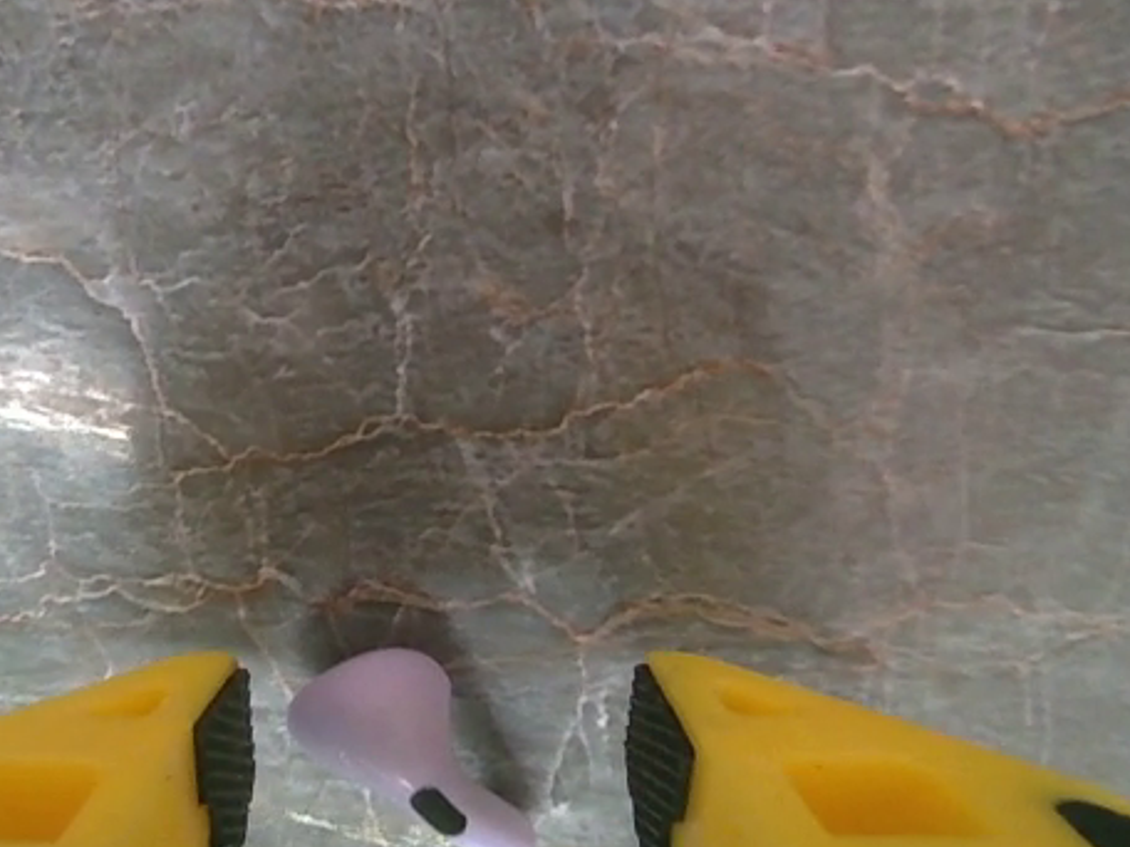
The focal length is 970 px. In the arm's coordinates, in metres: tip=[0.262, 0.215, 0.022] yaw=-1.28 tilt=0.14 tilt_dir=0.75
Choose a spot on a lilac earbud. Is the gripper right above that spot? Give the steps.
Lilac earbud: at (372, 707)
Spot straight below the gripper: (440, 695)
Error right in the picture: about -0.006 m
Error up in the picture: about 0.000 m
Picture right, in the arm's axes = (cos(yaw), sin(yaw)) = (cos(-1.28), sin(-1.28)) = (0.287, -0.958)
Picture up, in the arm's axes = (-sin(yaw), cos(yaw)) = (0.958, 0.287)
Move = error right * picture right + error up * picture up = -0.006 * (0.287, -0.958) + 0.000 * (0.958, 0.287) = (-0.002, 0.006) m
Goal = tip + move = (0.262, 0.215) + (-0.002, 0.006) = (0.260, 0.221) m
Distance to move = sqrt((-0.002)^2 + 0.006^2) = 0.006 m
Lined up (within 0.02 m)? 0.006 < 0.02, so yes
